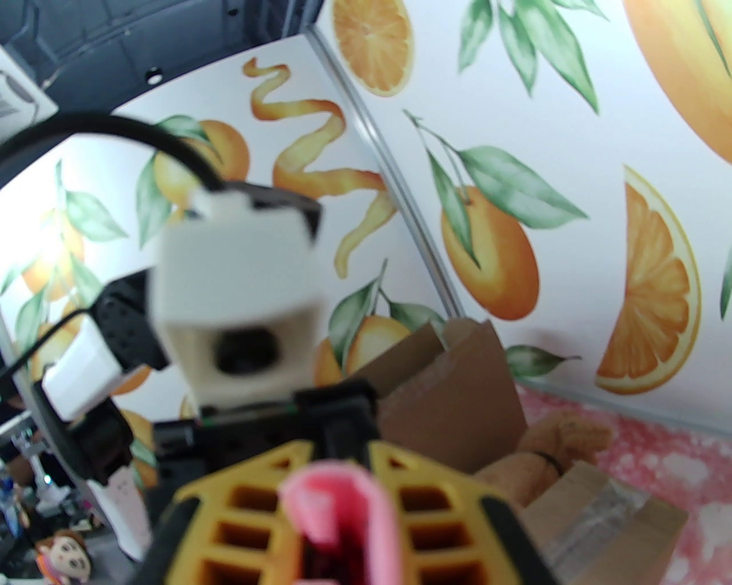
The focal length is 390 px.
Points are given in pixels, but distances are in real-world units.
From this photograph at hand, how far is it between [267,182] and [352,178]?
0.190 m

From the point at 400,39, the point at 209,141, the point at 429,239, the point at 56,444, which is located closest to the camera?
the point at 56,444

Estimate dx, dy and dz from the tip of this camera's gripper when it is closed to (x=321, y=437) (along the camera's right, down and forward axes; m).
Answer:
(-0.010, 0.010, 0.039)

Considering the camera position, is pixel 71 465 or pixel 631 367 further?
pixel 631 367

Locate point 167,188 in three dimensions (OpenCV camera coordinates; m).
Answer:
(-0.376, -0.185, 0.740)

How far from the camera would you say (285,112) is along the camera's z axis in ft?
2.639

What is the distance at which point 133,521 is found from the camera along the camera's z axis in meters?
0.335

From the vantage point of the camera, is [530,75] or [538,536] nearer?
[538,536]

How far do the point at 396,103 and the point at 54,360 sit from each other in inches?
37.05

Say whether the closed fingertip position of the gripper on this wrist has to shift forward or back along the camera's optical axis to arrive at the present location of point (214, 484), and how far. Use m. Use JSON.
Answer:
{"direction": "back", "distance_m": 0.025}

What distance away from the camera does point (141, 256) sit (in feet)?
2.381

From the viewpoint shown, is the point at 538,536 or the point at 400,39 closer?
the point at 538,536

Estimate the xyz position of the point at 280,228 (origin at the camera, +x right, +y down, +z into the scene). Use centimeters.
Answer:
(-1.5, -1.1, 8.9)

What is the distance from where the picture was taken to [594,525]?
0.549 ft

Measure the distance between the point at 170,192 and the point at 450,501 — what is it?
814 millimetres

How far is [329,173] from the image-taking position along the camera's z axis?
82.6 centimetres

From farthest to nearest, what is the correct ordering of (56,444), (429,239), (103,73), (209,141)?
(103,73), (429,239), (209,141), (56,444)

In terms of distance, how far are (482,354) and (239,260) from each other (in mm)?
464

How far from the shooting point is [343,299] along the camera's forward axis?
2.719 ft

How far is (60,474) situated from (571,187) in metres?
1.893

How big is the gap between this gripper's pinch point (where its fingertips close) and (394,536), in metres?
0.040

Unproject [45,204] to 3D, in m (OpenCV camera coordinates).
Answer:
(-0.700, -0.164, 0.664)

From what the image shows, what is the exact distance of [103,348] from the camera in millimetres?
224

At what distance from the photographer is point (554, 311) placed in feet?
1.833

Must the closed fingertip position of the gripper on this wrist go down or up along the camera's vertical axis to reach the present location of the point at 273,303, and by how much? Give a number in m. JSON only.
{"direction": "up", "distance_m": 0.043}

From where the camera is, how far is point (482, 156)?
56.4cm

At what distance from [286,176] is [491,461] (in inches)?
26.79
